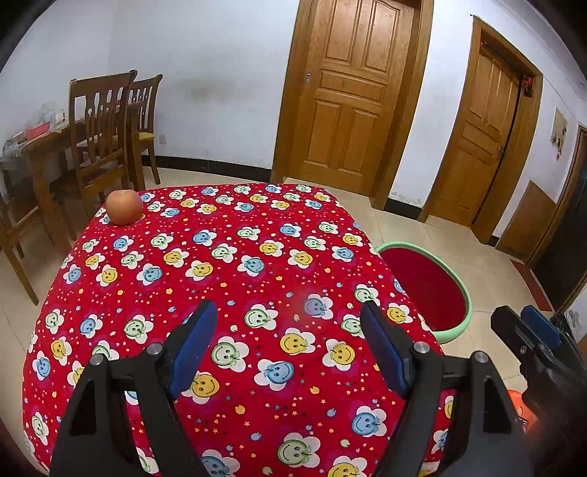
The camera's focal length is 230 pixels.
What's the z-distance of the apple near (x=125, y=205) from the camera?
Answer:
0.32 metres
What's the z-distance of point (x=130, y=244) from the camera?
Answer:
0.30 metres
What's the z-distance of the worktop near (x=257, y=279) from the camera?
Answer:
0.29 metres
What's the z-distance of point (x=265, y=123) from the camera?
Answer:
1.55 metres
What's the z-distance of point (x=387, y=170) from the camera?
Answer:
1.60 metres
What's the z-distance of point (x=274, y=215) from the camera?
Answer:
0.42 metres
How far is point (x=250, y=157) from me, looking through this camera?
Answer:
1.75 metres
How far into the scene is point (x=443, y=142), counting from the camera?
Answer:
1.34 metres
